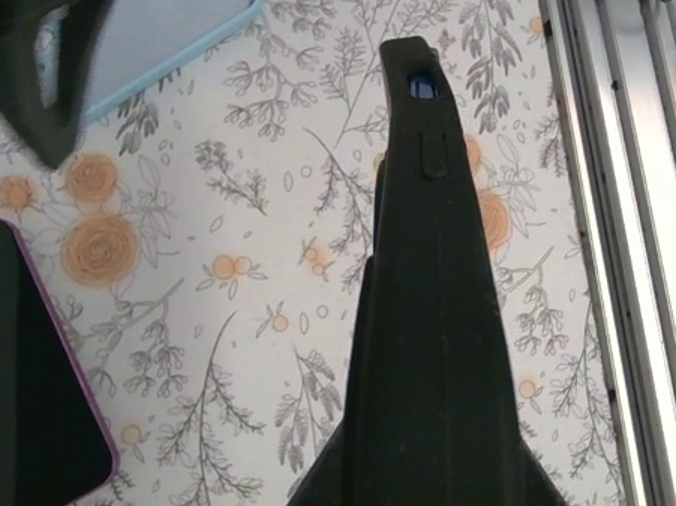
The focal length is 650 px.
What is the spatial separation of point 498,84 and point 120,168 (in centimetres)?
22.2

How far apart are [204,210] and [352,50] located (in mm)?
129

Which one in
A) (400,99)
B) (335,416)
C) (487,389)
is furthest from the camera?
(335,416)

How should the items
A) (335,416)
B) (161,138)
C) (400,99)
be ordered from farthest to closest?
(161,138)
(335,416)
(400,99)

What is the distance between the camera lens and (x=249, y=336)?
1.146ft

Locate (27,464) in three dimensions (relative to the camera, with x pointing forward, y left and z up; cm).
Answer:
(32.9, 14.4, -9.9)

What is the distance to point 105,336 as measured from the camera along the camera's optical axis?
349 mm

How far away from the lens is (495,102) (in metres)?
0.378

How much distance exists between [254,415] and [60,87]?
0.661 feet

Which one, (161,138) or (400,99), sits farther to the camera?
(161,138)

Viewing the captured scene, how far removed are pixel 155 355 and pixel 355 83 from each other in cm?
18.7

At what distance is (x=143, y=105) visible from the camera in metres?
0.375

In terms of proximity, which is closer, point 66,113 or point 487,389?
point 487,389

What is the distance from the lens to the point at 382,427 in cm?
6.8

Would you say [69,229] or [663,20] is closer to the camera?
[69,229]

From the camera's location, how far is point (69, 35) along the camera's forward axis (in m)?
0.184

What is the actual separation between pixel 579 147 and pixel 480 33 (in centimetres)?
9.3

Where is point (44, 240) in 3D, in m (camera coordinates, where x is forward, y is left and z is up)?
(0.359, 0.153, 0.007)

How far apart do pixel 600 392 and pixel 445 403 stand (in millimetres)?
311

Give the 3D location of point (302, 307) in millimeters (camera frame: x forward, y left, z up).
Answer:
(352, 18, -29)

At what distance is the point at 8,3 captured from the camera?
130 mm

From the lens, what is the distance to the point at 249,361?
0.347m

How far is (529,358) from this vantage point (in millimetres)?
347
